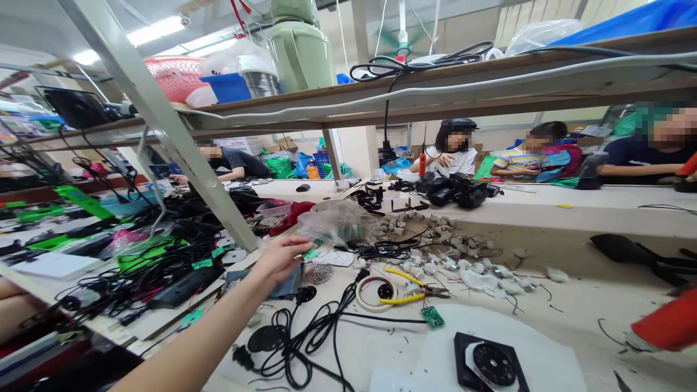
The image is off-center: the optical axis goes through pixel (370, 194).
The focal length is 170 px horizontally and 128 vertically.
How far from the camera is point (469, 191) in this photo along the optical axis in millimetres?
771

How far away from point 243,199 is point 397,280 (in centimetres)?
98.2

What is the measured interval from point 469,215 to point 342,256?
54.0cm

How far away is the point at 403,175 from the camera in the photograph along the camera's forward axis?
5.603 feet

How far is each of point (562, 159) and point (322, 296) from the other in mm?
2478

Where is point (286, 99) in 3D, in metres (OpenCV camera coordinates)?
(-0.138, -0.207, 0.283)

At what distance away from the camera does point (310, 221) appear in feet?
1.70

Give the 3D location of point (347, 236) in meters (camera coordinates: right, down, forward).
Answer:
(-0.078, 0.181, 0.562)

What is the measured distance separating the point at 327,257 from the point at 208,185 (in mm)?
399

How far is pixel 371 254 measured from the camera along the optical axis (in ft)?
1.69

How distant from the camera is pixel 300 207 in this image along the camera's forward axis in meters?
0.80

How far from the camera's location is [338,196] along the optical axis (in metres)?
1.03

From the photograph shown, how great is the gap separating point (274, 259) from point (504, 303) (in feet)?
1.57

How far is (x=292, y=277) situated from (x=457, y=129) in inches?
51.58

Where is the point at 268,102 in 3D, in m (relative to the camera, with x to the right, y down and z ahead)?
(-0.177, -0.210, 0.297)

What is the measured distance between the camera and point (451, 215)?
27.60 inches

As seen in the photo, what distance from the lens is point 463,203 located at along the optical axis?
0.79 m

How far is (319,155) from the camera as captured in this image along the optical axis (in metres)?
2.67
